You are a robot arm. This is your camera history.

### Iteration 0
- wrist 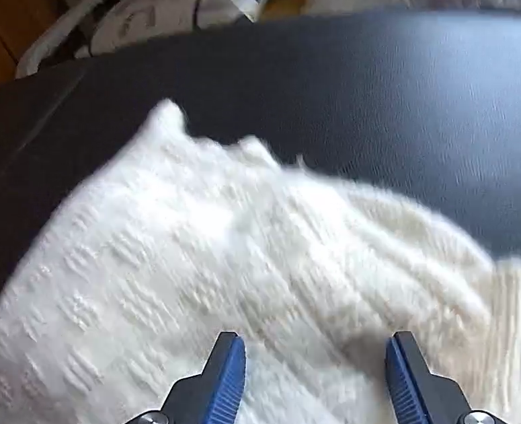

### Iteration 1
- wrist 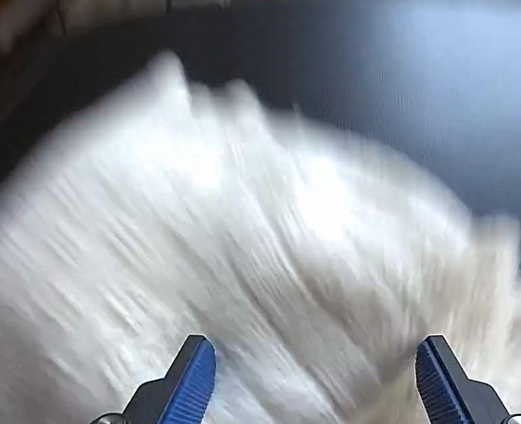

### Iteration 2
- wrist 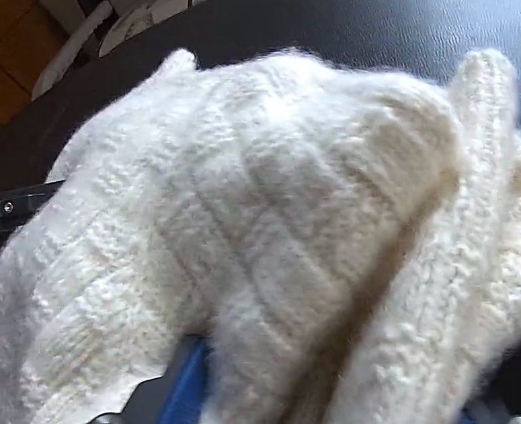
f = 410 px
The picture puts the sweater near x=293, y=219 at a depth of 10.1 centimetres.
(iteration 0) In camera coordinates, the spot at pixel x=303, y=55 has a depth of 46.7 centimetres.
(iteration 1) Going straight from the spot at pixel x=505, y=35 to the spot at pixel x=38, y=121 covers 56.6 centimetres.
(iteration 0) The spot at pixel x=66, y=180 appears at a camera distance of 48.3 centimetres.
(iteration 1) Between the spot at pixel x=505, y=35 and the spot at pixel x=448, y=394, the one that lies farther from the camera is the spot at pixel x=505, y=35.
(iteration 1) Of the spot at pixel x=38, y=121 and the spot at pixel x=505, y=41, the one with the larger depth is the spot at pixel x=38, y=121.
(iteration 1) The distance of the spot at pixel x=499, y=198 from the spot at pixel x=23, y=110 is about 58.4 centimetres.
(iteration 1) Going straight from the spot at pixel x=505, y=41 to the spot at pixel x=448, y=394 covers 41.8 centimetres.
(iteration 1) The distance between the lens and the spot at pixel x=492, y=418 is 6.8 centimetres.
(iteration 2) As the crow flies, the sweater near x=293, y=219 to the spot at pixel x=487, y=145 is 5.9 centimetres.
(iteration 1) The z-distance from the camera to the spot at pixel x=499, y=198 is 25.4 centimetres.
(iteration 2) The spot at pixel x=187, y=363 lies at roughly 9.7 centimetres from the camera.
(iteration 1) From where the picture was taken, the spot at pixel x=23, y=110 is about 51.0 centimetres away.
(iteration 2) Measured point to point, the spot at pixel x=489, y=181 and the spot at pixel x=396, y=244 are 3.1 centimetres apart.
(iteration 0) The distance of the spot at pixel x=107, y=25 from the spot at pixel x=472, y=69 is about 106.1 centimetres.
